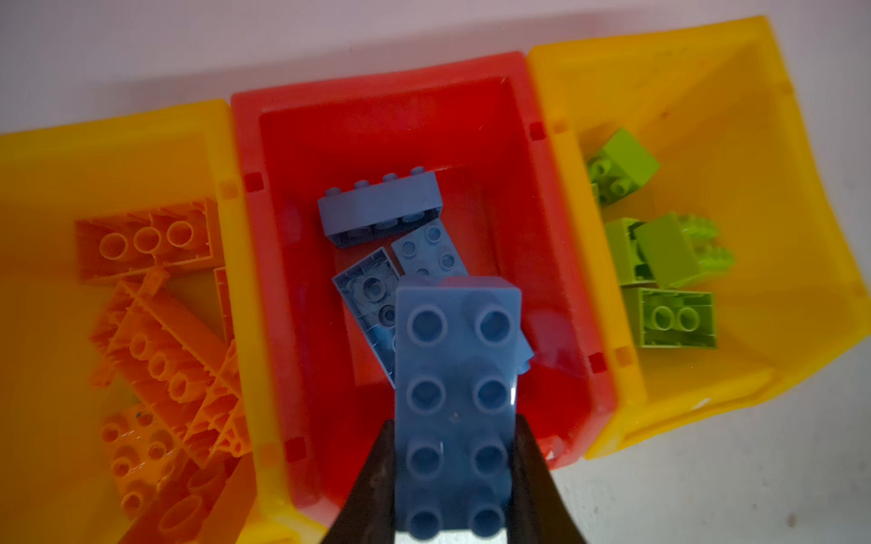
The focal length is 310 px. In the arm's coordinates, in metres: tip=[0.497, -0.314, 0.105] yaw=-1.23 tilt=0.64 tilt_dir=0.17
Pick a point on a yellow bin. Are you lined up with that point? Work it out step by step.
Yellow bin: pixel (697, 87)
Where the gripper would land if it went straight down: (437, 439)
Gap right in the image ≈ 0.148 m
Gap up in the image ≈ 0.151 m
Image right, in the arm's axes = (cos(yaw), sin(yaw)) = (cos(-1.23), sin(-1.23)) = (0.334, -0.942)
Image up, in the arm's axes = (-sin(yaw), cos(yaw)) = (0.942, 0.334)
Move = gap right · image right + gap up · image up = 0.148 · (0.334, -0.942) + 0.151 · (0.942, 0.334) = (0.192, -0.089) m
New position = tip + move = (0.497, -0.314) + (0.192, -0.089) = (0.689, -0.403) m
Distance to move = √(0.192² + (-0.089)²) = 0.212 m
Lined up (within 0.02 m)? 0.212 ≥ 0.02, so no
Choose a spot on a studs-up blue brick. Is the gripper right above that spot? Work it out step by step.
Studs-up blue brick: pixel (442, 446)
Where the gripper would land if it went straight down: (437, 439)
Gap right in the image ≈ -0.001 m
Gap up in the image ≈ 0.006 m (as if seen from straight overhead; perspective puts the point's pixel below the landing spot)
Image right, in the arm's axes = (cos(yaw), sin(yaw)) = (cos(-1.23), sin(-1.23)) = (0.334, -0.942)
Image up, in the arm's axes = (-sin(yaw), cos(yaw)) = (0.942, 0.334)
Move = gap right · image right + gap up · image up = -0.001 · (0.334, -0.942) + 0.006 · (0.942, 0.334) = (0.005, 0.003) m
New position = tip + move = (0.497, -0.314) + (0.005, 0.003) = (0.502, -0.311) m
Distance to move = √(0.005² + 0.003²) = 0.006 m
Lined up (within 0.02 m)? 0.006 < 0.02, so yes
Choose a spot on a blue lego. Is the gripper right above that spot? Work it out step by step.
Blue lego: pixel (367, 284)
Where the gripper would land if it went straight down: (437, 439)
Gap right in the image ≈ -0.029 m
Gap up in the image ≈ 0.052 m
Image right, in the arm's axes = (cos(yaw), sin(yaw)) = (cos(-1.23), sin(-1.23)) = (0.334, -0.942)
Image up, in the arm's axes = (-sin(yaw), cos(yaw)) = (0.942, 0.334)
Move = gap right · image right + gap up · image up = -0.029 · (0.334, -0.942) + 0.052 · (0.942, 0.334) = (0.039, 0.045) m
New position = tip + move = (0.497, -0.314) + (0.039, 0.045) = (0.536, -0.269) m
Distance to move = √(0.039² + 0.045²) = 0.060 m
Lined up (within 0.02 m)? 0.060 ≥ 0.02, so no
